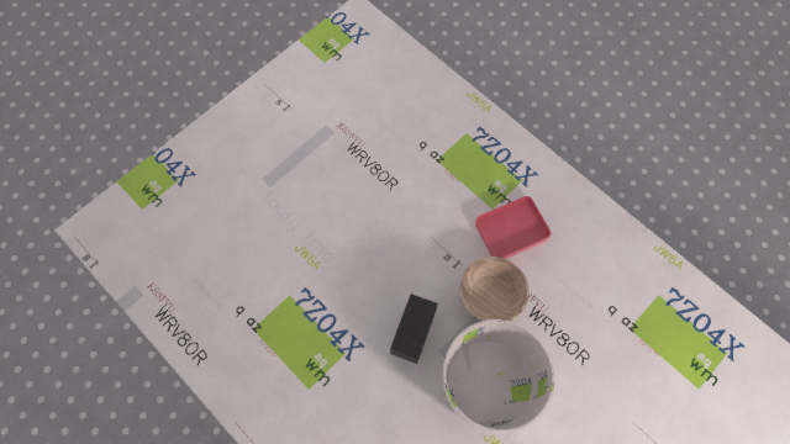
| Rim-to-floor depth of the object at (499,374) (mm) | 88 |
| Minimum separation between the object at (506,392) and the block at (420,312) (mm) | 35 |
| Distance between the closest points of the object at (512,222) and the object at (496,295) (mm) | 7 |
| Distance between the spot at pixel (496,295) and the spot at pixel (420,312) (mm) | 127 |
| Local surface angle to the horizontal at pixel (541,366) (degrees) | 85 |
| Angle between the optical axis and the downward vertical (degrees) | 21 |
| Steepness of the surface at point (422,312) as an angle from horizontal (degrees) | 0 |
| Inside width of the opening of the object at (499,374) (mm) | 136 |
